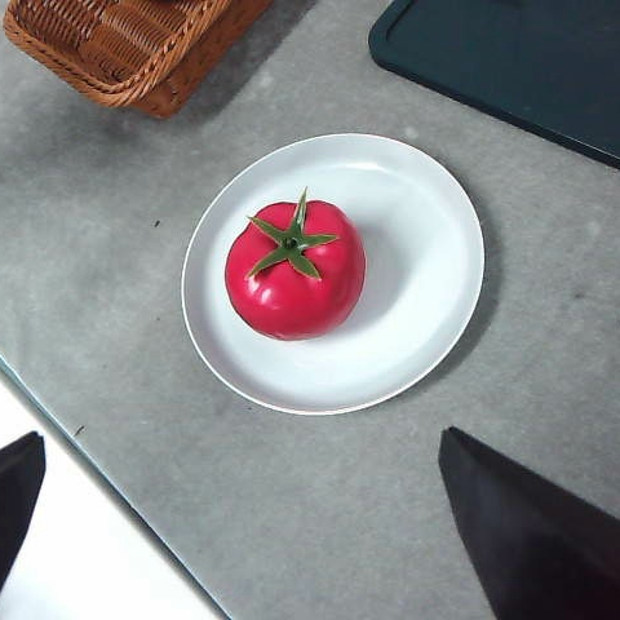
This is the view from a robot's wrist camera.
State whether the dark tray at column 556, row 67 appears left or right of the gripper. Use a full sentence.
To grasp the dark tray, the jaws have to slide right.

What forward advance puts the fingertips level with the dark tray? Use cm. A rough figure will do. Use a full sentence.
Along where the gripper points, the separation between its tips and the dark tray is 28 centimetres.

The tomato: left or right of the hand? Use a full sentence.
Relative to my fingers, the tomato is on my right.

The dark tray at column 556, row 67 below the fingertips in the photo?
No.

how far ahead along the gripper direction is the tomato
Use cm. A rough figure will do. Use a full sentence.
Measured along the approach axis, the fingertips are short of the tomato by 19 centimetres.

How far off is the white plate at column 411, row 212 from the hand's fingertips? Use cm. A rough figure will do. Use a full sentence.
The distance separating the white plate from the fingertips is 27 centimetres.

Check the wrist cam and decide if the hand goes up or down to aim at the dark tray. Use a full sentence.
In this camera frame, the fingers aim at the dark tray once they move up.

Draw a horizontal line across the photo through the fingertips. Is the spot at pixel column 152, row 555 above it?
No.

